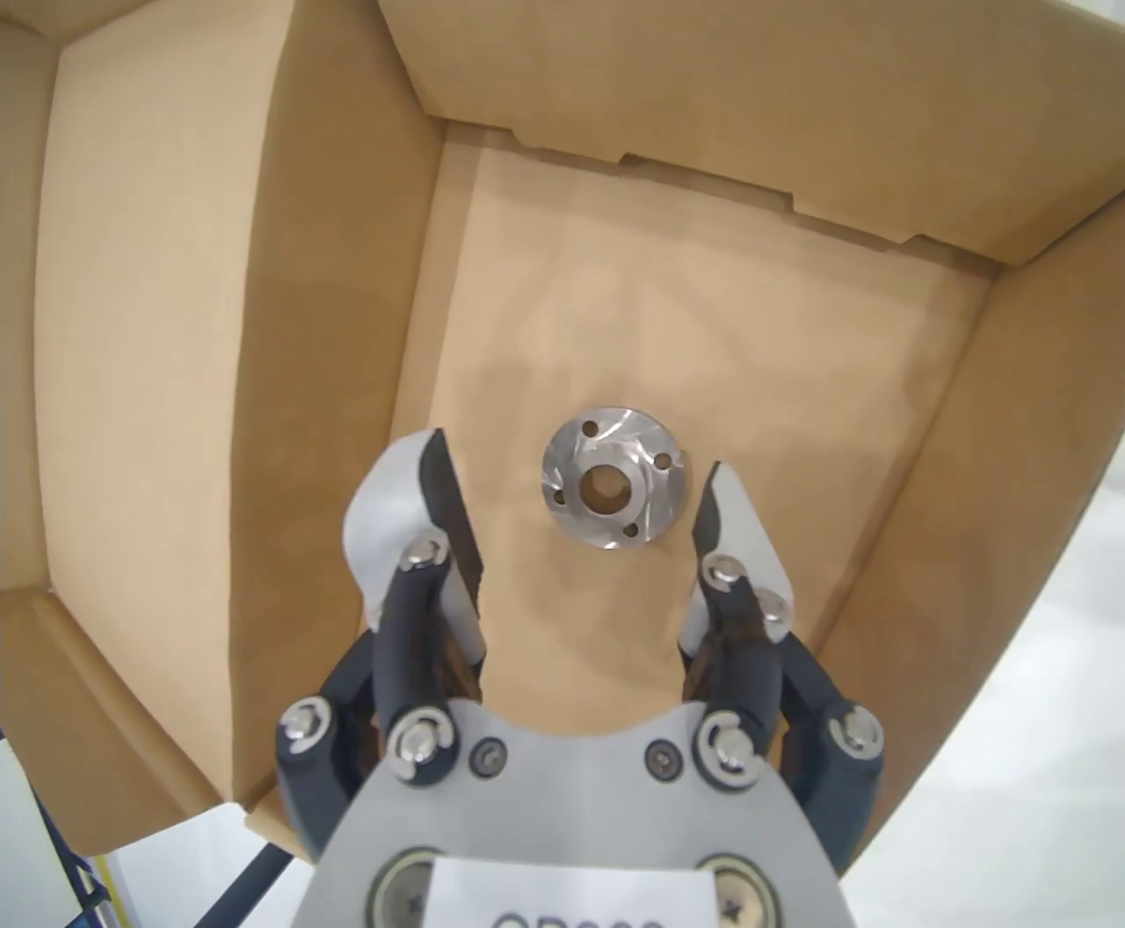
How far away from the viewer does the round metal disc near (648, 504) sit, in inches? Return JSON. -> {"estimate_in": 6.3}
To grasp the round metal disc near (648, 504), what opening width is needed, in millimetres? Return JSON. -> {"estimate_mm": 55}
